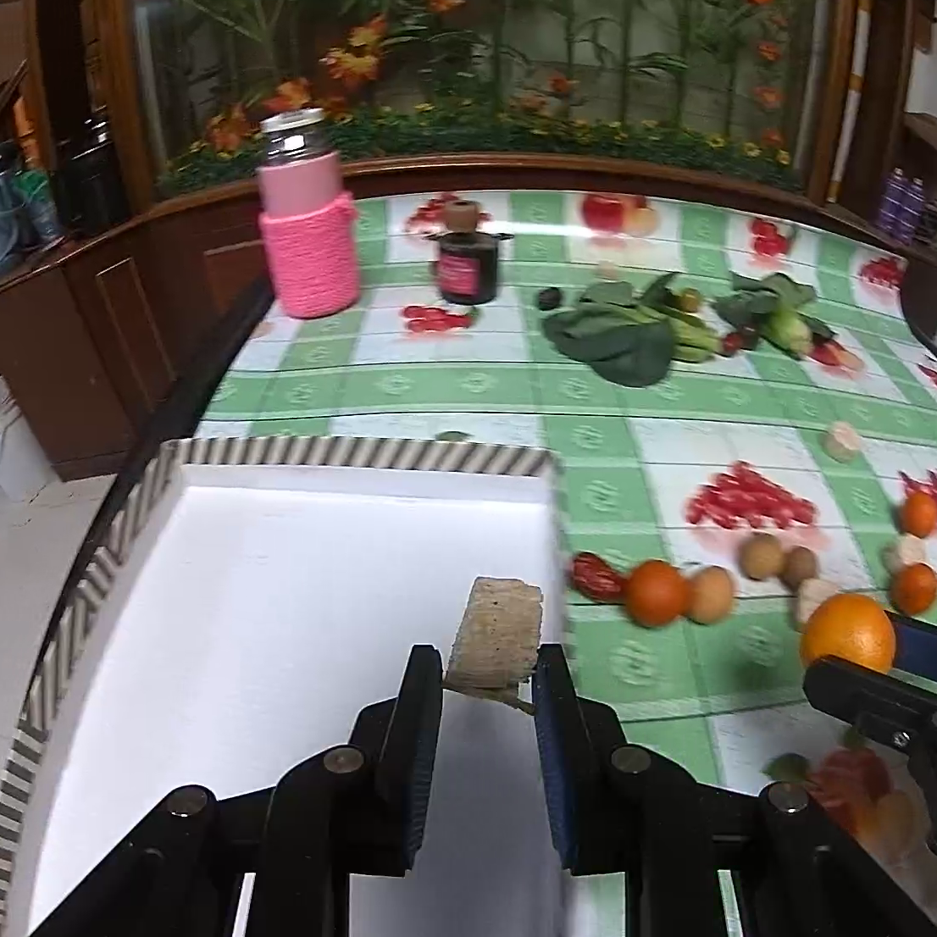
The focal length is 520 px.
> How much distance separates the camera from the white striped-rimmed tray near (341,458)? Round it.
The white striped-rimmed tray near (341,458) lies at roughly 11 in from the camera.
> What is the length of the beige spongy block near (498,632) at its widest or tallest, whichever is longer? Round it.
In real life, the beige spongy block near (498,632) is about 1 in long.
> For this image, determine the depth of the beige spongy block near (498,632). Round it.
Relative to the camera, the beige spongy block near (498,632) sits at a depth of 4 in.
